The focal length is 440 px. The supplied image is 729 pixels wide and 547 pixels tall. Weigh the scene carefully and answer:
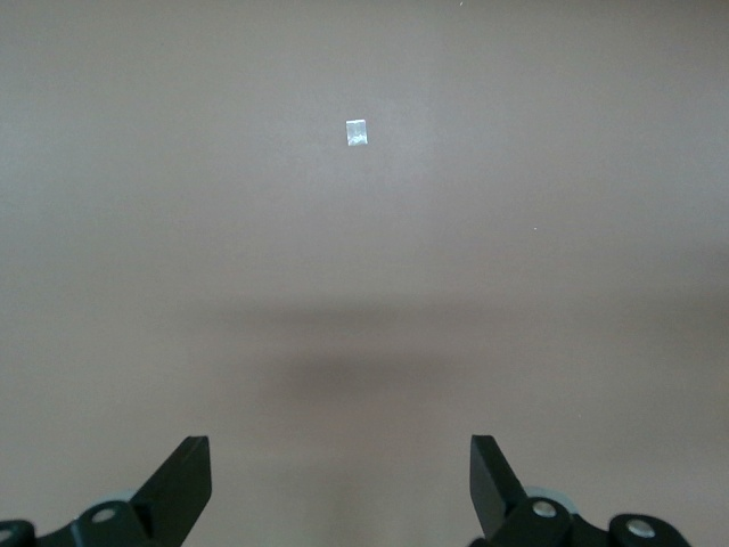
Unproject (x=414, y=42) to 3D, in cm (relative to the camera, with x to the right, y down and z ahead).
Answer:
(5.5, -28.4, 53.0)

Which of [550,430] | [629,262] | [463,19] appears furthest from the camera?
[550,430]

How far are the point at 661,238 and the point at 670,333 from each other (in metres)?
0.129

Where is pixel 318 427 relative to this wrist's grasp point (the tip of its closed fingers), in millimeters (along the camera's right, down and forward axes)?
(-58, 144, 443)

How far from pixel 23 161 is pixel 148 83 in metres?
0.189

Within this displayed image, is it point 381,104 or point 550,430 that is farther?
point 550,430

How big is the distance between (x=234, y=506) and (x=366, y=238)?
426mm

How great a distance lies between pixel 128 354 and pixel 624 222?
2.220 ft

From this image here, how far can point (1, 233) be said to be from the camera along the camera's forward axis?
566 mm

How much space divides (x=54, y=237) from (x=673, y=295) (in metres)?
0.814

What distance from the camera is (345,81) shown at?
537 mm

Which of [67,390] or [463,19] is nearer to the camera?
[463,19]

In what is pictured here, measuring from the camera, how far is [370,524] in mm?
631

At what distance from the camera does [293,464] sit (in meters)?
0.616

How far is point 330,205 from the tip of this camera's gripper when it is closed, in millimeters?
426

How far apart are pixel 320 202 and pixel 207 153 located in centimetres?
15.3

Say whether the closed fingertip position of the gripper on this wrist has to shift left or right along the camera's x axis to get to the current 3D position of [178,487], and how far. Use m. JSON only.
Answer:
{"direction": "left", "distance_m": 0.044}

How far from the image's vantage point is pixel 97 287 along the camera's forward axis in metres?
0.577

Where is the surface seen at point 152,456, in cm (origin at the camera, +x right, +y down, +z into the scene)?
(-30.3, 25.0, 61.4)

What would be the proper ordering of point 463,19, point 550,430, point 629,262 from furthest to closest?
point 550,430, point 629,262, point 463,19

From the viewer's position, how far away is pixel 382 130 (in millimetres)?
546

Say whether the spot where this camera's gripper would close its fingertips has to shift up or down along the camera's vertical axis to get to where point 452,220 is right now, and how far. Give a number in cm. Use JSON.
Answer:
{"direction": "up", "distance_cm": 13.6}

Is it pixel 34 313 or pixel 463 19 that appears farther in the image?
pixel 34 313

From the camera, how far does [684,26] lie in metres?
0.526

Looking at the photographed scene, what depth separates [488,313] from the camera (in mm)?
582

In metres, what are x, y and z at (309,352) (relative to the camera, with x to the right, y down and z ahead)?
(-0.078, 0.099, 0.590)

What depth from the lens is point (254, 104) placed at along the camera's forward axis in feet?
1.775
